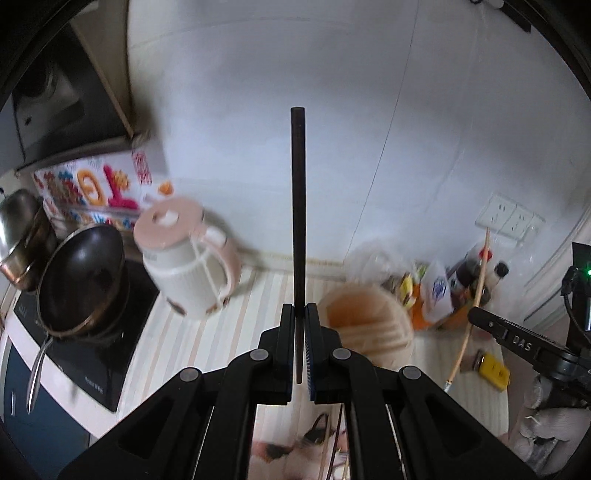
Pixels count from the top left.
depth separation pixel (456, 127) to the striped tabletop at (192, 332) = 17.9 cm.
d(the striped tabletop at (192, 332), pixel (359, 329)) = 35.9 cm.
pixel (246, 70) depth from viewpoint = 25.0 cm.
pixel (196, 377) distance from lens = 6.1 cm.
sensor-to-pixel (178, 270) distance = 32.1 cm.
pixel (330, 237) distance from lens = 48.8 cm.
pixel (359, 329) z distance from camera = 27.9 cm.
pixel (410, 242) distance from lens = 46.4 cm.
